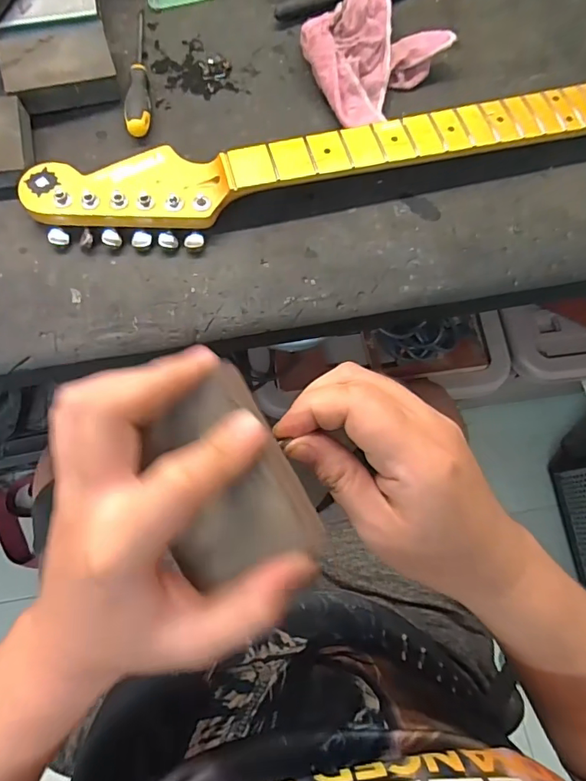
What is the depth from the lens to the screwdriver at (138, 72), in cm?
45.9
